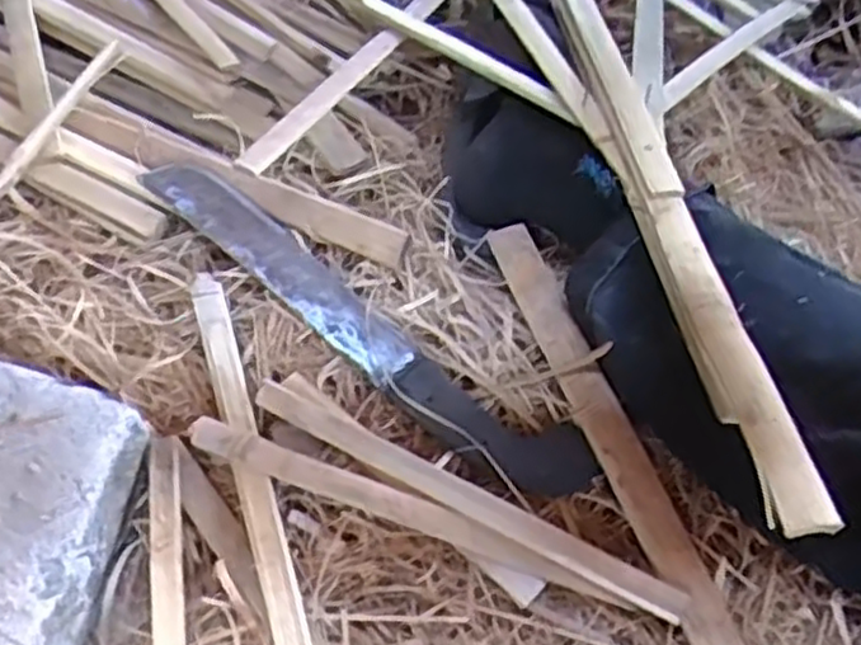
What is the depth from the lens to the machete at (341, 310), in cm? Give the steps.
Opposite edges: (139, 177), (588, 488)
Actual size parallel to the image plane ≈ 38.2 cm
Size in the image = √((588 - 139)² + (488 - 177)²) = 546 px
Focal length ≈ 890 px
Distance from the camera = focal length × actual size / size in the image = 890 × 38.2 / 546 = 62.3 cm
